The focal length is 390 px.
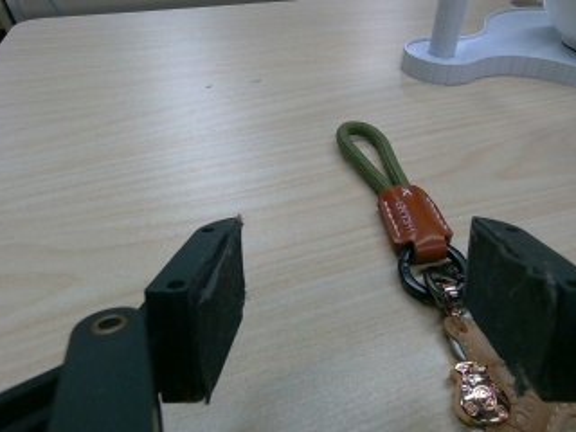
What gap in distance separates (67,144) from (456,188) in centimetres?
21.0

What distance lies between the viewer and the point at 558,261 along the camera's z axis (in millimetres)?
70

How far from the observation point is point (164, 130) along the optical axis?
23.5 cm

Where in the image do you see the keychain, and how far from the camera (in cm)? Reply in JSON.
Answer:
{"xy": [411, 224], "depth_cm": 15.5}

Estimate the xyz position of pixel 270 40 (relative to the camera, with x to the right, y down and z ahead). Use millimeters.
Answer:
(-14, -155, 346)

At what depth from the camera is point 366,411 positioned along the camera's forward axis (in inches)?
4.46

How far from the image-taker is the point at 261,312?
0.140m

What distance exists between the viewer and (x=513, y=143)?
0.720ft

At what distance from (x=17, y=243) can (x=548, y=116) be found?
0.302 meters

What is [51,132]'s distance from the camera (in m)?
0.236

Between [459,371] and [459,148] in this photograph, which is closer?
[459,371]

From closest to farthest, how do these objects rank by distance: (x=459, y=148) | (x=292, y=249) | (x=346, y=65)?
1. (x=292, y=249)
2. (x=459, y=148)
3. (x=346, y=65)

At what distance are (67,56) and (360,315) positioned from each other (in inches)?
12.36

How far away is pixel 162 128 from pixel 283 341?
0.519ft

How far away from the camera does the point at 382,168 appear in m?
0.202

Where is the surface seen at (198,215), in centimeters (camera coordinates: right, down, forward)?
(-3.9, 0.0, 18.0)

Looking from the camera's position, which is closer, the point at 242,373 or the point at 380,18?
the point at 242,373

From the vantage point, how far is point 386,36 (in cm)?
35.5
